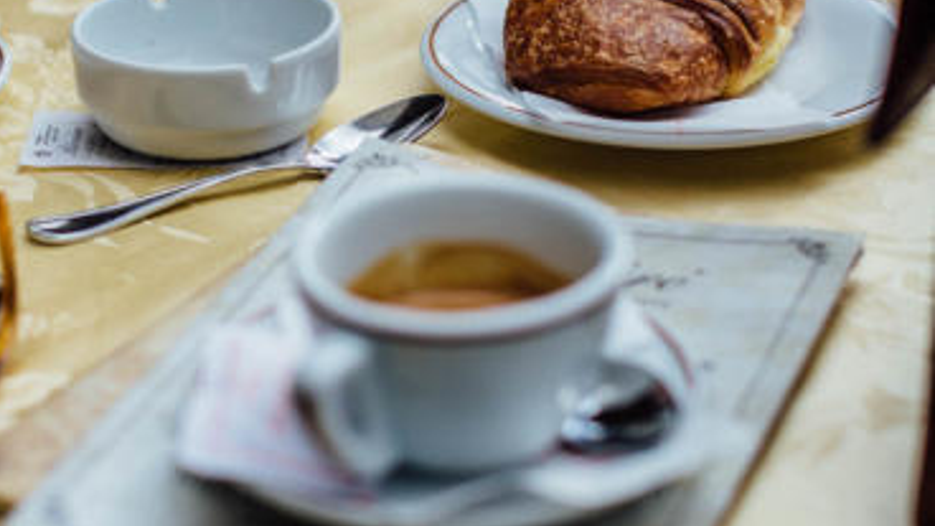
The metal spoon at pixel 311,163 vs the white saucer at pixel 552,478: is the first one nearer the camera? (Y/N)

N

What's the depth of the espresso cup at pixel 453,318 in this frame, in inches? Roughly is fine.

roughly 27 inches

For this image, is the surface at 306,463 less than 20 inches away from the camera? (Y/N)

N

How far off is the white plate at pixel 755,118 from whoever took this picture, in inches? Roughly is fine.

roughly 36 inches

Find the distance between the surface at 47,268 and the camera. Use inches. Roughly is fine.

roughly 34 inches

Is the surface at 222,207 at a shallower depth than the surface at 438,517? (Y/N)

N

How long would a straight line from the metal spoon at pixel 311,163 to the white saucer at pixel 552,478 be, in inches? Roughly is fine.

roughly 10 inches

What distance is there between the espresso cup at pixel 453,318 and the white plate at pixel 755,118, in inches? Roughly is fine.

roughly 11 inches

